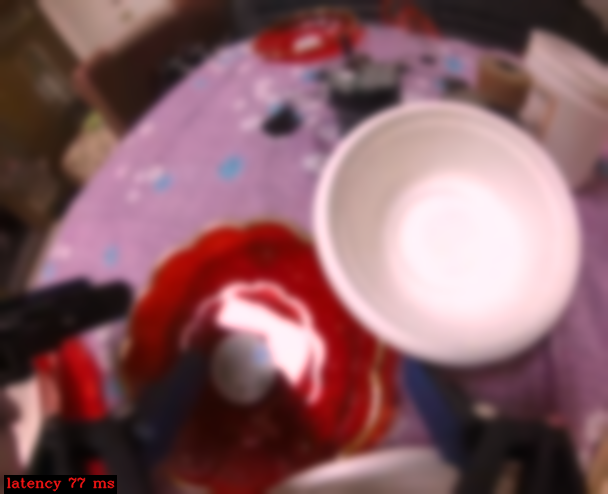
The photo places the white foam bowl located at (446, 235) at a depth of 13.4 cm.
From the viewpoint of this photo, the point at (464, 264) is 12.4 cm away.
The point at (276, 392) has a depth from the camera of 13.3 cm.
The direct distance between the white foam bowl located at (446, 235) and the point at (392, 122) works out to 6.5 cm.
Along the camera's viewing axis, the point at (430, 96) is 21.2 cm out.
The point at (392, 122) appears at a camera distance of 12.6 cm.
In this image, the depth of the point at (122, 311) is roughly 10.8 cm.
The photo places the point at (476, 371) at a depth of 10.9 cm.
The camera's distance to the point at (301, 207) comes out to 18.5 cm.
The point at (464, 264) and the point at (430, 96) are 17.8 cm apart.
